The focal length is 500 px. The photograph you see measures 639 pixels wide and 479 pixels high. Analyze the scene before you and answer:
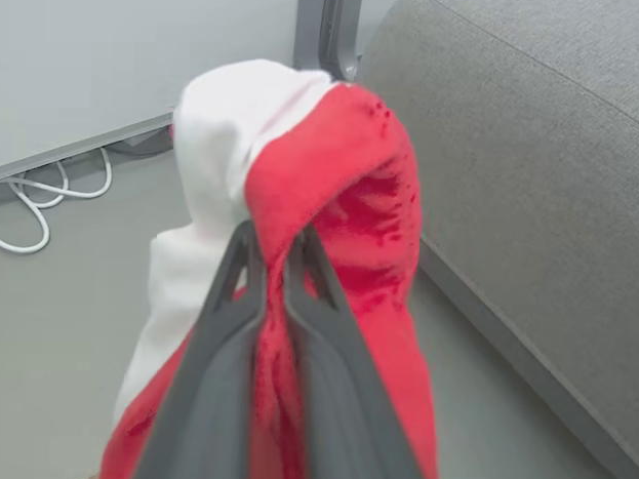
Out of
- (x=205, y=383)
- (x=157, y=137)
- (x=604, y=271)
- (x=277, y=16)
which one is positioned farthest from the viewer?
(x=157, y=137)

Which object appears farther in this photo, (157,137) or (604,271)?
(157,137)

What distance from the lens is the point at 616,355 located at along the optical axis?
0.397 metres

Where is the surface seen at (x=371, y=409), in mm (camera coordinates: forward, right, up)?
(64, 6, -21)

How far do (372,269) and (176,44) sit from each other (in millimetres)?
628

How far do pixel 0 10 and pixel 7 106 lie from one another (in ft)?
0.387

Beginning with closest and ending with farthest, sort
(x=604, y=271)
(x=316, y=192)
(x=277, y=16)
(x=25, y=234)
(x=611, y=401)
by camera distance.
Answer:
(x=316, y=192) < (x=604, y=271) < (x=611, y=401) < (x=25, y=234) < (x=277, y=16)

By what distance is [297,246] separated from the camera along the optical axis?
0.091 m

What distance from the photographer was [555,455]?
1.776 ft

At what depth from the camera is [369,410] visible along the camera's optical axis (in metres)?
0.064

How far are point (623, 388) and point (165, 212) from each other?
0.557 meters

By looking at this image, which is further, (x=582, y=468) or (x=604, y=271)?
(x=582, y=468)

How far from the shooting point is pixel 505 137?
41.7cm

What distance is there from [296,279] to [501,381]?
569mm

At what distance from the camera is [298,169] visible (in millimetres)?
90

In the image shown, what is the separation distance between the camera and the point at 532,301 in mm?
450

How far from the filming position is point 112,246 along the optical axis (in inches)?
25.48

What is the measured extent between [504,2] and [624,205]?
0.692 ft

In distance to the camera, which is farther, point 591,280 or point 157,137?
point 157,137

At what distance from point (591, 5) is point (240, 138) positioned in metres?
0.451

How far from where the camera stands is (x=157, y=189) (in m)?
0.724

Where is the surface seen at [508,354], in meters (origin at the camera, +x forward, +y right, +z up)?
(0.528, 0.191, -0.116)

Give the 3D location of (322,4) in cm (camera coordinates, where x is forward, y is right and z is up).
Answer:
(74.2, 0.7, 36.1)
